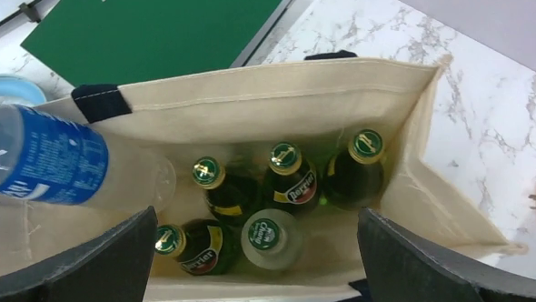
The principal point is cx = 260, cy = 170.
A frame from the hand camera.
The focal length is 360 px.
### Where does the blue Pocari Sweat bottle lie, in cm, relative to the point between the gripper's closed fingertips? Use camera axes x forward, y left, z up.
7.9, 14.6, 3.0

